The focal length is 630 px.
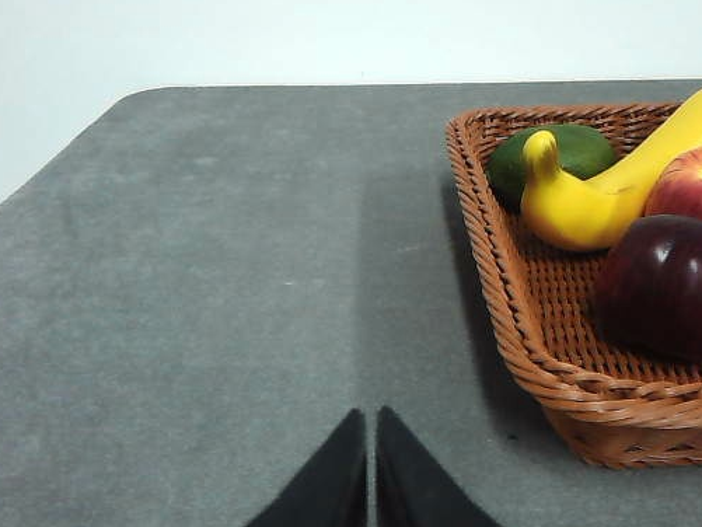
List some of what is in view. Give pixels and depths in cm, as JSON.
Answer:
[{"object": "yellow banana", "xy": [628, 175], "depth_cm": 36.0}, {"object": "green fruit", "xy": [587, 149], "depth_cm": 39.3}, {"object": "brown wicker basket", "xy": [572, 379], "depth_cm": 21.3}, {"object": "plum", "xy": [673, 286], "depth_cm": 26.1}]

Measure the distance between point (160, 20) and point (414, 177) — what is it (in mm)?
361

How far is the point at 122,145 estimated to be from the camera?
1.920 ft

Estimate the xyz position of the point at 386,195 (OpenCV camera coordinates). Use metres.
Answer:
(0.026, -0.051, 0.475)

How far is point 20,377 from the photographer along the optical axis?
316 millimetres

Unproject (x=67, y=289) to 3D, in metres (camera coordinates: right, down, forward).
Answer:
(-0.166, 0.015, 0.381)

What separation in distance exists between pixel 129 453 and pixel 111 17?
1.817 feet

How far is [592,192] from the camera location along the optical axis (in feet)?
1.104

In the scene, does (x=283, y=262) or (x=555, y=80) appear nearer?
(x=283, y=262)

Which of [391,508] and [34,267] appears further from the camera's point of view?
[34,267]

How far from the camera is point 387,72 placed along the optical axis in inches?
27.83

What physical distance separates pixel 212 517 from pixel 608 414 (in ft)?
0.493

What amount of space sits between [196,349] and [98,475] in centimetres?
8.2

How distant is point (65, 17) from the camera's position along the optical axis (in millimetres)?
683

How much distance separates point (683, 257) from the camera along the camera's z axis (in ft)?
0.858

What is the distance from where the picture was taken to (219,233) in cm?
43.4

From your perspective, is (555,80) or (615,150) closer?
(615,150)

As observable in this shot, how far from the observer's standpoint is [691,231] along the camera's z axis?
267 millimetres
